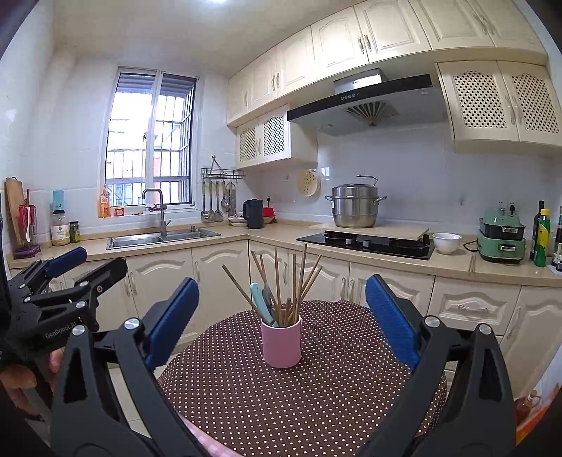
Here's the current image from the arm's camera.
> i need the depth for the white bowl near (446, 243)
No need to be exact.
Depth: 30in.
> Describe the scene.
A kitchen with cream cabinets, a barred window and a long counter holding a sink and cooking items. In front is a table with a dark dotted cloth and a container of sticks. Black and blue gripper parts frame the view at the bottom.
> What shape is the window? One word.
Rectangular
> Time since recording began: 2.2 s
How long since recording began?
2.2 seconds
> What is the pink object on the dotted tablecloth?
It is a pink cup holding sticks and utensils.
